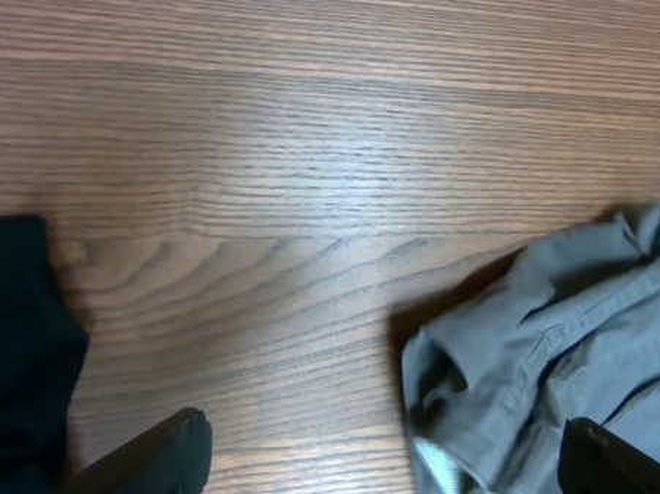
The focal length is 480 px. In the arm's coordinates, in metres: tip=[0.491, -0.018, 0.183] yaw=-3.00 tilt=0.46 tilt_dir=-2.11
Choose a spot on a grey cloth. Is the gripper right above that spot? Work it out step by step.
Grey cloth: pixel (603, 337)
Where the gripper would land: (289, 290)
Offset right in the image ≈ 0.200 m
Offset up in the image ≈ -0.035 m
Image right, in the arm's axes = (cos(yaw), sin(yaw)) = (cos(-3.00), sin(-3.00)) = (-0.990, -0.141)
Image up, in the arm's axes = (-sin(yaw), cos(yaw)) = (0.141, -0.990)
Move = offset right * image right + offset up * image up = 0.200 * (-0.990, -0.141) + (-0.035) * (0.141, -0.990) = (-0.203, 0.006) m
Goal = tip + move = (0.491, -0.018) + (-0.203, 0.006) = (0.288, -0.012) m
Length of the move = sqrt((-0.203)^2 + 0.006^2) = 0.203 m
Lined up (within 0.02 m)? 0.203 >= 0.02, so no
